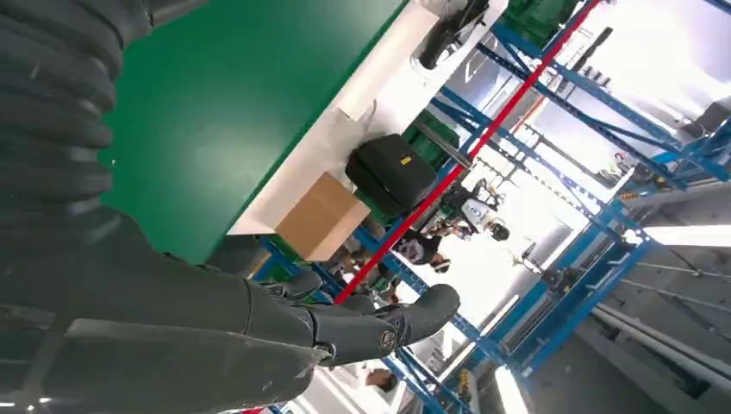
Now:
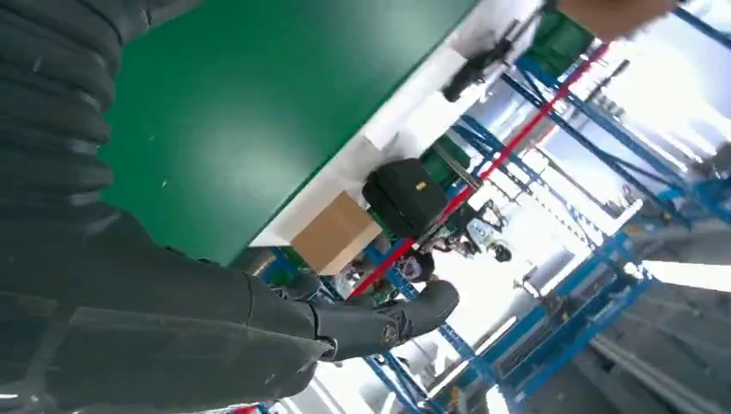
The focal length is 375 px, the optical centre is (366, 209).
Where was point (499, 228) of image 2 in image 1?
[494, 206]
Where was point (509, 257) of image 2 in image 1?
[506, 235]
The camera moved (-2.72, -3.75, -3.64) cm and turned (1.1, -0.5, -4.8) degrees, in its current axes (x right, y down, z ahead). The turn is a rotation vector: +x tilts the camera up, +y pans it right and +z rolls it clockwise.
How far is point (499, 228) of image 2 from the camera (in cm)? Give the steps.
Match in image 1: (494, 206)
Lens distortion: small
Without the rotation = (494, 206) rotated by (-1.1, 0.5, 4.8) degrees = (497, 224)
Parallax in y = 224 - 228 = -4 px, too small to triangulate
Depth by eye ≈ 361.7 cm
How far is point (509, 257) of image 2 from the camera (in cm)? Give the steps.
Match in image 1: (506, 235)
Lens distortion: small
Without the rotation = (506, 235) rotated by (-1.1, 0.5, 4.8) degrees = (507, 254)
Parallax in y = 254 - 257 = -3 px, too small to triangulate
Depth by eye ≈ 362.0 cm
